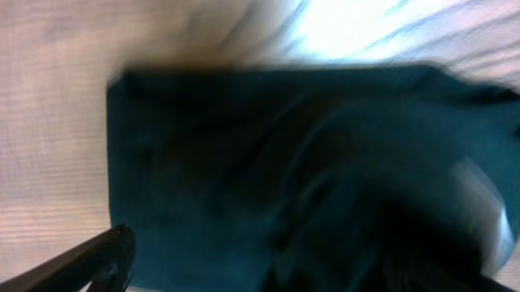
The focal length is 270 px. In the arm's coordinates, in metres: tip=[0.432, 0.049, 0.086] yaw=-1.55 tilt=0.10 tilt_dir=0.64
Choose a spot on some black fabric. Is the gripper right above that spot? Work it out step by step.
Black fabric: pixel (275, 165)
Spot straight below the gripper: (267, 154)
Error right in the image ≈ 0.005 m
Error up in the image ≈ -0.006 m
Image right, in the arm's axes = (cos(yaw), sin(yaw)) = (cos(-1.55), sin(-1.55)) = (0.021, -1.000)
Image up, in the arm's axes = (-sin(yaw), cos(yaw)) = (1.000, 0.021)
Move = error right × image right + error up × image up = 0.005 × (0.021, -1.000) + (-0.006) × (1.000, 0.021) = (-0.006, -0.005) m
New position = tip + move = (0.432, 0.049) + (-0.006, -0.005) = (0.426, 0.044) m
Distance to move = √((-0.006)² + (-0.005)²) = 0.008 m
Lined up (within 0.02 m)? 0.008 < 0.02, so yes
